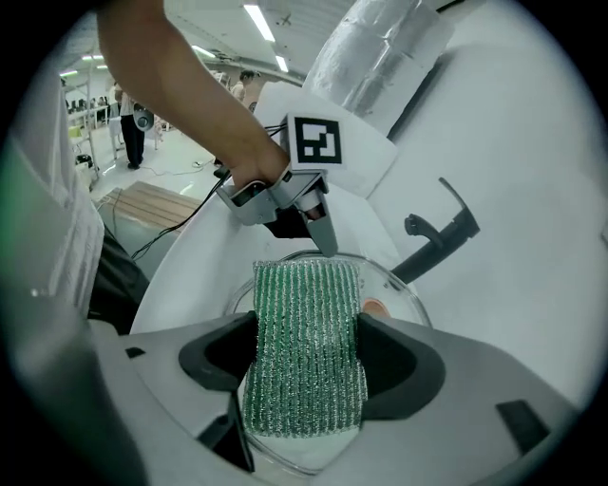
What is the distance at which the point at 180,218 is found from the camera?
1.093 meters

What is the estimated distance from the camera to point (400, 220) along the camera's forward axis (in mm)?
378

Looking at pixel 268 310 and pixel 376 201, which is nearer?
pixel 268 310

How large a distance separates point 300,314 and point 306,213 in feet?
0.406

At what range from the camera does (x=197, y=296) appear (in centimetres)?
12.9

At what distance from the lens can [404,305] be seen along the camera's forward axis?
0.212 meters

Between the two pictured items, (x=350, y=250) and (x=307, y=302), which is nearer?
(x=307, y=302)

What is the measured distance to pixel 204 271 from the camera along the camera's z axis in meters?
0.147

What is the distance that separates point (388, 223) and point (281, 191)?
39.9 centimetres

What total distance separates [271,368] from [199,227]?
178 mm

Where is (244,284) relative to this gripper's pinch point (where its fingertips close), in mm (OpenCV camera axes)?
(-76, 1, 74)

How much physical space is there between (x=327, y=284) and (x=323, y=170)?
121 mm

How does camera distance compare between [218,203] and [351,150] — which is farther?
[351,150]

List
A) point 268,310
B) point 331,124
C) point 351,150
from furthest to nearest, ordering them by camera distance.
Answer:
point 351,150 → point 331,124 → point 268,310

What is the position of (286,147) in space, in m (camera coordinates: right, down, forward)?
(-0.023, -0.111, 0.146)

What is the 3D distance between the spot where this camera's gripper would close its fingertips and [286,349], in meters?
0.032

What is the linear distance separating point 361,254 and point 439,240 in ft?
0.512

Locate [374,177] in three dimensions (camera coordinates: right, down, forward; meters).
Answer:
(0.263, -0.257, 0.491)

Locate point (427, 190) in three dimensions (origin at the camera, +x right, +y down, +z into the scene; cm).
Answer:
(33.3, -14.8, 31.2)

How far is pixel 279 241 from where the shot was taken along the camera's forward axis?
0.813 ft

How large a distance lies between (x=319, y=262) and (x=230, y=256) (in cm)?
14.0

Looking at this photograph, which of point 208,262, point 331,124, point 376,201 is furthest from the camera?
point 376,201

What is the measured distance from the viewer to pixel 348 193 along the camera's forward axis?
48.6 centimetres

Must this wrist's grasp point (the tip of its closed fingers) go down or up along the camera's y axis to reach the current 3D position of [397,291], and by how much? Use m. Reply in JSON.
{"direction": "down", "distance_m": 0.034}

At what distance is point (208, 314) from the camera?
0.428 feet

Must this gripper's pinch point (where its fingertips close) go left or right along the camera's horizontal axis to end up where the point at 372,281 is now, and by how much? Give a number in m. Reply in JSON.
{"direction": "right", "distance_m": 0.127}

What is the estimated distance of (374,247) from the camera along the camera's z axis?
32.7cm
